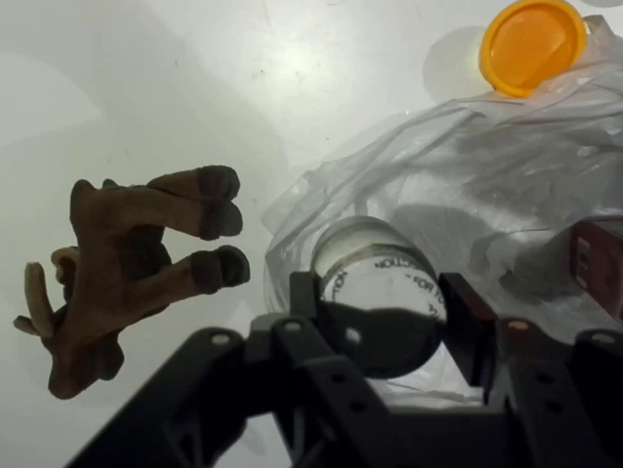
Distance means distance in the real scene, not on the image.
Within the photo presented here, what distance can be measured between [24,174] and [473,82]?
14.38 inches

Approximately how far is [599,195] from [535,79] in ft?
0.344

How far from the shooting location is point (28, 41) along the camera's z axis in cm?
36.8

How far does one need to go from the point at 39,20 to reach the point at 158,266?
0.211 metres

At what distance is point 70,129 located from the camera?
38.0cm

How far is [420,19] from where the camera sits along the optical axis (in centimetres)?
31.4

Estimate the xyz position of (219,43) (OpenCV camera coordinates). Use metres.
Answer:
(-0.066, -0.137, 0.341)

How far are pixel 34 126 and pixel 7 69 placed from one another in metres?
0.049

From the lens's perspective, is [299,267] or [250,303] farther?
[250,303]

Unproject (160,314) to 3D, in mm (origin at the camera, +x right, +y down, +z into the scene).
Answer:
(-132, 70, 409)

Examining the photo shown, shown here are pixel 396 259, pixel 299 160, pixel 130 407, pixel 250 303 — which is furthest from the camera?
pixel 250 303

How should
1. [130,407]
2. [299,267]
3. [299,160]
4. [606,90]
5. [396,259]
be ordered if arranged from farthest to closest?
[299,160]
[299,267]
[606,90]
[396,259]
[130,407]

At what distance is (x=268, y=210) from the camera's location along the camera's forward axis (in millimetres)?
357

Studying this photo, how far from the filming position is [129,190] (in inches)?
13.24

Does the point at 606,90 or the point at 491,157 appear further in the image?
the point at 491,157

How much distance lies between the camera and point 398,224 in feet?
1.140

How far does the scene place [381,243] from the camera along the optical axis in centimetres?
16.0

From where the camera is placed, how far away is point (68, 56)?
0.364 meters

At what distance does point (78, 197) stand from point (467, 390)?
326 millimetres

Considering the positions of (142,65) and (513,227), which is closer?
(513,227)

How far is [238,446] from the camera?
0.426 metres

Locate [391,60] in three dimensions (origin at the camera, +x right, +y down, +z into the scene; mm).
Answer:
(54, -117, 323)

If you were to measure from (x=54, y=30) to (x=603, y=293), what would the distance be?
1.374 ft
